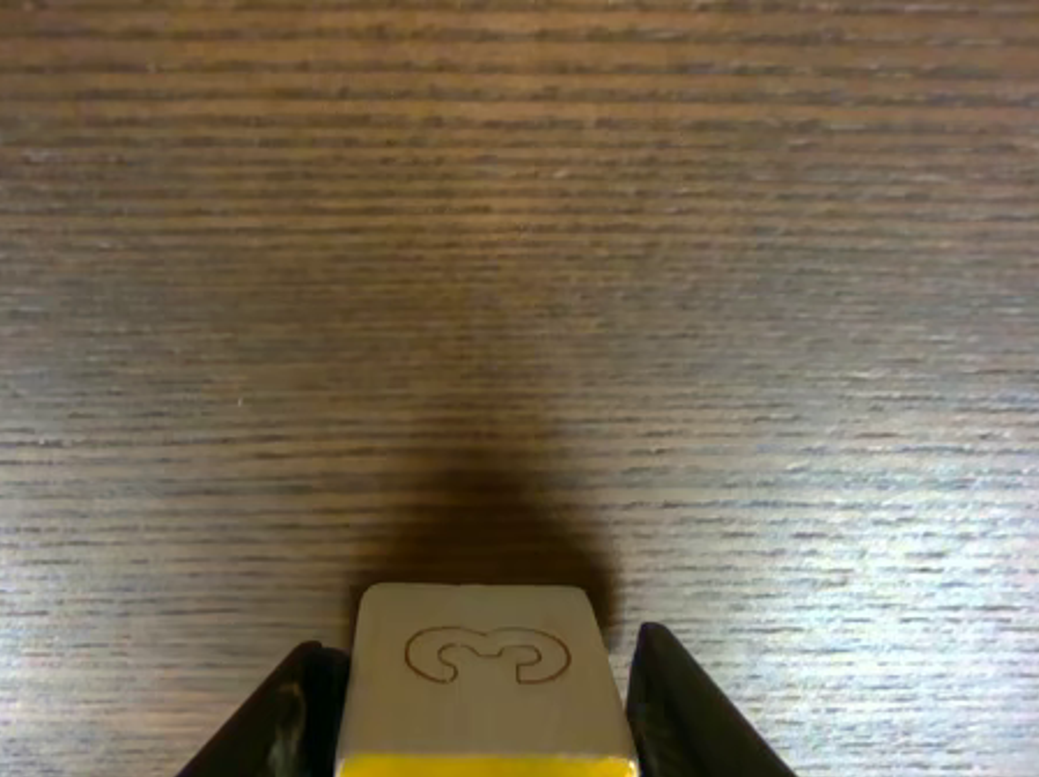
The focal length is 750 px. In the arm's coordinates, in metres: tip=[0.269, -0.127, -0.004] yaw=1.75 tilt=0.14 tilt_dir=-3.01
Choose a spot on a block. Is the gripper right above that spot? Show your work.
Block: at (484, 748)
Where the gripper would land: (454, 683)
Gap right in the image ≈ 0.003 m
Gap up in the image ≈ 0.009 m (measured in the arm's xy plane; from this camera angle, the point appears below the landing spot)
Image right, in the arm's axes = (cos(yaw), sin(yaw)) = (cos(1.75), sin(1.75)) = (-0.178, 0.984)
Image up, in the arm's axes = (-sin(yaw), cos(yaw)) = (-0.984, -0.178)
Move = gap right · image right + gap up · image up = 0.003 · (-0.178, 0.984) + 0.009 · (-0.984, -0.178) = (-0.009, 0.001) m
New position = tip + move = (0.269, -0.127) + (-0.009, 0.001) = (0.260, -0.126) m
Distance to move = √((-0.009)² + 0.001²) = 0.009 m
Lined up (within 0.02 m)? 0.009 < 0.02, so yes
